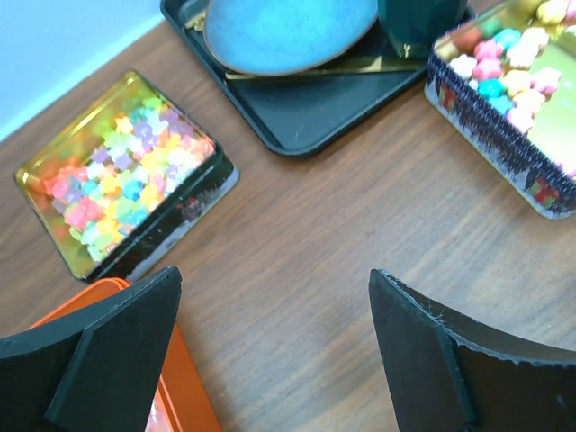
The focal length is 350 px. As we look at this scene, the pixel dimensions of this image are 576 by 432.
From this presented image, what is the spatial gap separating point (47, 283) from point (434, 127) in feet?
1.389

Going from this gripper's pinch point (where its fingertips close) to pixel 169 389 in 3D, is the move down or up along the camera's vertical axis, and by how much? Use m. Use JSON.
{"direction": "down", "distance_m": 0.096}

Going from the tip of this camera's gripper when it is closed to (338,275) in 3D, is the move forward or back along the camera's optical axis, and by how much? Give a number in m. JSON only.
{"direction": "forward", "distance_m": 0.149}

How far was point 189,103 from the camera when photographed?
0.412 m

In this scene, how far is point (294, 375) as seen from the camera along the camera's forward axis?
0.276 meters

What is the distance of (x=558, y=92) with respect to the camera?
30.3 cm

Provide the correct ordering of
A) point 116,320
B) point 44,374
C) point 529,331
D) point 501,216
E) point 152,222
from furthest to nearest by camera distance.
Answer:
point 152,222
point 501,216
point 529,331
point 116,320
point 44,374

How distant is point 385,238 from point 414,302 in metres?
0.200

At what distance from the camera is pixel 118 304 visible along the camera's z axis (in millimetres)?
100

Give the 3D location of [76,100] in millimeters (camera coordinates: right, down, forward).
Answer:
(-295, -161, 470)

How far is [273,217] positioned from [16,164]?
36.8cm

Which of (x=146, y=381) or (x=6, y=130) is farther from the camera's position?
(x=6, y=130)

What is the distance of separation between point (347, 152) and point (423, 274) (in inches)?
5.25

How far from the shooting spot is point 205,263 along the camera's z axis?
13.04 inches

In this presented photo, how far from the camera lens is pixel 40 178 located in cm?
38.6

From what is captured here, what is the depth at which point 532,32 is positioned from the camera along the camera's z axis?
1.036 feet

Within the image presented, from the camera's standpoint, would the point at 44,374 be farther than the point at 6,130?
No

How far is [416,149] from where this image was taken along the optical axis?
0.322 m

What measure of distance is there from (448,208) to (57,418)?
292 mm

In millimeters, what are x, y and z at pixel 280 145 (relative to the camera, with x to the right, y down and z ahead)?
(-14, -74, 354)

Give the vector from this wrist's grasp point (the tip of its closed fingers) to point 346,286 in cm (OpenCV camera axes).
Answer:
(5.2, 3.2, 14.4)

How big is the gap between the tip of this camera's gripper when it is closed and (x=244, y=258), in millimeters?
179

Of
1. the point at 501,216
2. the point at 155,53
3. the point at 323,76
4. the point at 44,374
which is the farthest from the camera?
the point at 155,53

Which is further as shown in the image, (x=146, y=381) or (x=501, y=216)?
(x=501, y=216)

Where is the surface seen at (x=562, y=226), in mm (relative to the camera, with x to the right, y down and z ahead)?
(208, 6, 269)

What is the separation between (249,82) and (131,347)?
0.353 m

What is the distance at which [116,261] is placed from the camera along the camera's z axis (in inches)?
12.00
